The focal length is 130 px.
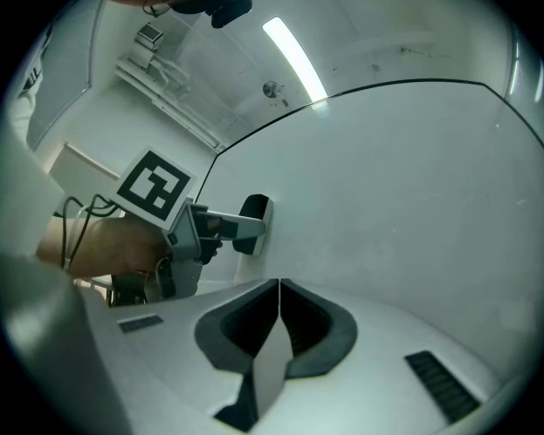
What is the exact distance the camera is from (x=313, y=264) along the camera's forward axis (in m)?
0.17

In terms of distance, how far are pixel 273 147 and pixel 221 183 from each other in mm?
224

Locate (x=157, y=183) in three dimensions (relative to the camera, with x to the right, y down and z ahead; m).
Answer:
(-0.103, -0.030, 0.096)

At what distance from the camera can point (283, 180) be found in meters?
0.27

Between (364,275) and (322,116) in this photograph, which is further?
(322,116)

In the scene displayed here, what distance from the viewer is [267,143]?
37.2 centimetres

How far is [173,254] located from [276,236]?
6.07 inches

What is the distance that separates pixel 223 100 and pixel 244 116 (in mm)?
441

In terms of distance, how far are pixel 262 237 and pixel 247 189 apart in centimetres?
15.2

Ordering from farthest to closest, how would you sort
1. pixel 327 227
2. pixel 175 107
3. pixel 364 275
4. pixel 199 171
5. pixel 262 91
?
pixel 199 171 → pixel 262 91 → pixel 175 107 → pixel 327 227 → pixel 364 275

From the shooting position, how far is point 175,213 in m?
0.11

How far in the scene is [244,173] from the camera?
14.77 inches

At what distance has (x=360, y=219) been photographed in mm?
154

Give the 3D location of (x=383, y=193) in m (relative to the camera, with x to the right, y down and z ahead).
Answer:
(0.152, -0.032, 0.145)

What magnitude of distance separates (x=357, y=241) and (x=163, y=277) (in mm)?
228

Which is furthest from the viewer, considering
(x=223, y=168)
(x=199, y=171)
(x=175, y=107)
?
(x=199, y=171)

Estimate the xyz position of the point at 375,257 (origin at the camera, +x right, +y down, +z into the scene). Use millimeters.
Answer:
(121, 48, 128)

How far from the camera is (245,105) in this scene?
65.67 inches

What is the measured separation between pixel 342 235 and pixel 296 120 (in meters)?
0.36

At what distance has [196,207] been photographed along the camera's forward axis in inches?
5.11

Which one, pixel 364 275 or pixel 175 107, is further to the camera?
pixel 175 107

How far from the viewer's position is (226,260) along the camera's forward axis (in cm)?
27.6

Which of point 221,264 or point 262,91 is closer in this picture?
point 221,264
